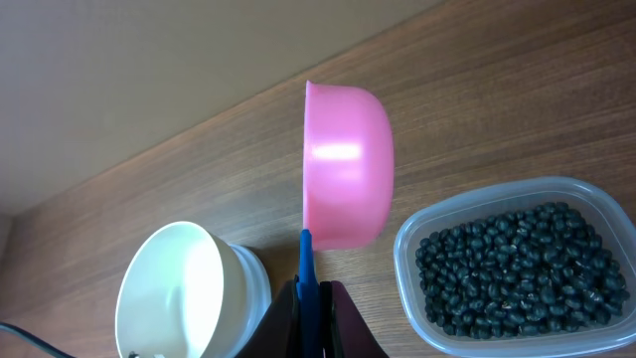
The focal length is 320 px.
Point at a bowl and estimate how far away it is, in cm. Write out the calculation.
Position in the image: (195, 298)
Opposite edges: (120, 289), (269, 289)
Span in pixels = 269 - 120 = 149 px
Actual span ≈ 18.1 cm
Depth = focal length · actual span / span in pixels = 320 · 18.1 / 149 = 38.9 cm
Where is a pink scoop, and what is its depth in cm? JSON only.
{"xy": [348, 155], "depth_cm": 10.8}
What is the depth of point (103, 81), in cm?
48.9
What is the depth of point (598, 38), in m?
0.323
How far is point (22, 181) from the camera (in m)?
0.722
